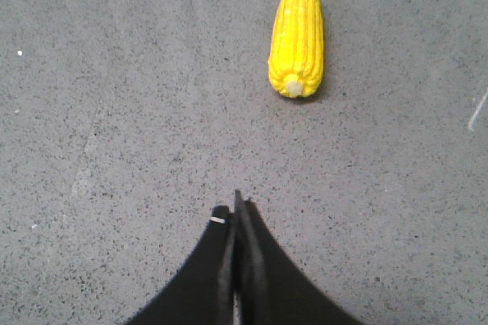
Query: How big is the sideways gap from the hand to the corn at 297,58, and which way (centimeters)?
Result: Right 5.5cm
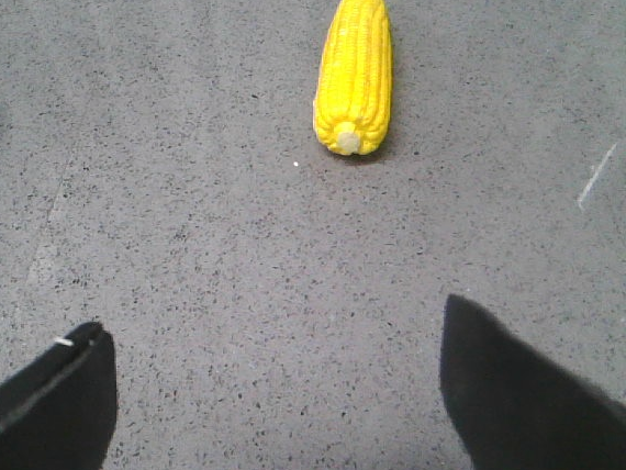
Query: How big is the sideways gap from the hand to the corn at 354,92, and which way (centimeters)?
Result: Right 4.8cm
